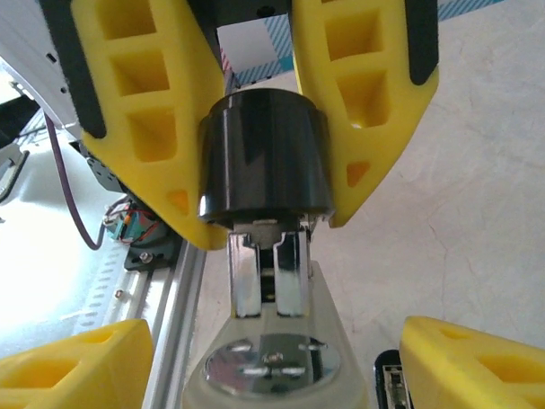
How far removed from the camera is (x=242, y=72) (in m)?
0.66

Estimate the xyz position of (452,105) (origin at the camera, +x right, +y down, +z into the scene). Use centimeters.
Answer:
(20.0, -11.0, 39.2)

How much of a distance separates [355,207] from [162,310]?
13.04 inches

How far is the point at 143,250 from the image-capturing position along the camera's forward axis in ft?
1.38

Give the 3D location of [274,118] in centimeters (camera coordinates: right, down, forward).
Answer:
(0.0, -1.6, 6.6)

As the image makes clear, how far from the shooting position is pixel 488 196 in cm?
30.8

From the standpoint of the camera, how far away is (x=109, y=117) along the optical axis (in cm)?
7.3

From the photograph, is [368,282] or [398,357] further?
[368,282]

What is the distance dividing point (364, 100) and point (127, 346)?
0.08 m

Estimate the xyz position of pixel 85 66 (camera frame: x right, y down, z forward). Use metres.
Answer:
(-0.037, -0.028, 0.070)

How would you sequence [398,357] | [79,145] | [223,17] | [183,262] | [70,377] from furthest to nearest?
[183,262] → [79,145] → [398,357] → [223,17] → [70,377]

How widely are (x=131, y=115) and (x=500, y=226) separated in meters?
0.31

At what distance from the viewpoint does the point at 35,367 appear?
70 mm

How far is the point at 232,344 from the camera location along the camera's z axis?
0.08 metres

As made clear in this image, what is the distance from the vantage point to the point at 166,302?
0.37m

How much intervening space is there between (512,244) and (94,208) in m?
0.52

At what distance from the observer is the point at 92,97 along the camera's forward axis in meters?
0.07

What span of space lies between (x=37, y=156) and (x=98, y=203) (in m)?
0.34

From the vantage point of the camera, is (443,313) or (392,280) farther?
(392,280)

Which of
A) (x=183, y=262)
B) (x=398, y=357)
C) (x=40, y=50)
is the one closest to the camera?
(x=398, y=357)

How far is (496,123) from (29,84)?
0.45 m

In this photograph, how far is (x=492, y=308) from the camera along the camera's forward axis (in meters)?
0.25
